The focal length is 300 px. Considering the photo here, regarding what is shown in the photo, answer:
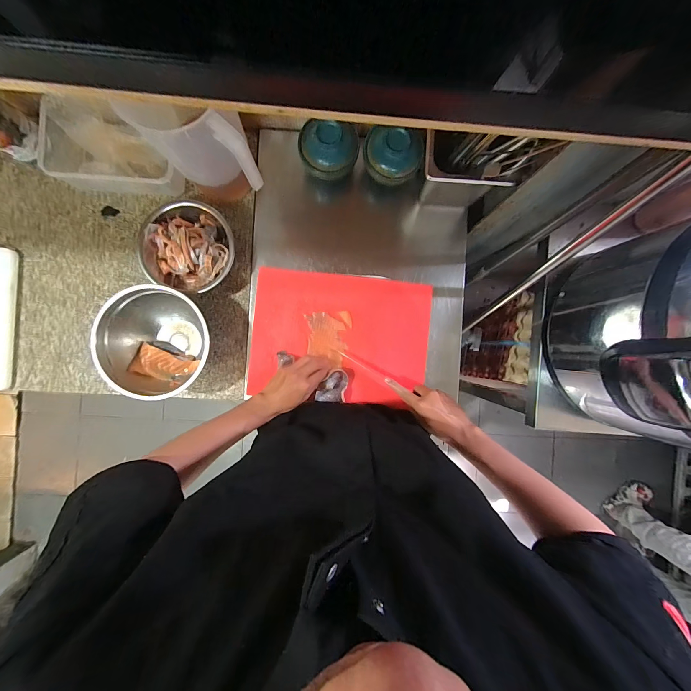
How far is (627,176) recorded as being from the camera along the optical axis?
41.4cm

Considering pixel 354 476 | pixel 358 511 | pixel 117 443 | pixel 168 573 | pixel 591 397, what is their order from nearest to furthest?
pixel 168 573
pixel 358 511
pixel 354 476
pixel 591 397
pixel 117 443

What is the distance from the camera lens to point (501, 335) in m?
1.100

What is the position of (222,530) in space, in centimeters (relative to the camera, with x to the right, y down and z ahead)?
(-11.2, 16.8, 27.6)

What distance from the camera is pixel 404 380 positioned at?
659 mm

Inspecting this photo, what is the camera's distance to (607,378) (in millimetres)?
477

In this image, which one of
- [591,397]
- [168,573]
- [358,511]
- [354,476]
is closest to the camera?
[168,573]

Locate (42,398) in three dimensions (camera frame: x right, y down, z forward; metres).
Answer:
(-1.663, 0.290, 1.660)

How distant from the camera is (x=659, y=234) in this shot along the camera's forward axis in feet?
1.840

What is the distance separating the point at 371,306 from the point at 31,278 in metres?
0.757

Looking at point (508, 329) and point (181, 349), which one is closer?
point (181, 349)

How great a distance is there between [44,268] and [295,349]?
58.8cm

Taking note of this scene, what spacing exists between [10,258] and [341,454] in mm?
885

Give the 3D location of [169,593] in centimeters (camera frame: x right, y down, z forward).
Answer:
(-12.9, 18.1, 22.1)

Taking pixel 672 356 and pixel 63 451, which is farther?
pixel 63 451

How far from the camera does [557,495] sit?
0.429 metres

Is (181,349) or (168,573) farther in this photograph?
(181,349)

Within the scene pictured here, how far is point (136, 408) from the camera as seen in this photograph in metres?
1.564

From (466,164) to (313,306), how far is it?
41.2 cm

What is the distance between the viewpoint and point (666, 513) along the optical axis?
1656 millimetres

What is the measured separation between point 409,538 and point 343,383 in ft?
1.246

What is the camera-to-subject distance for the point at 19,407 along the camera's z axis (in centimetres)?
160.4

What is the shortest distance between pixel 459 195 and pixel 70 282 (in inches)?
34.30
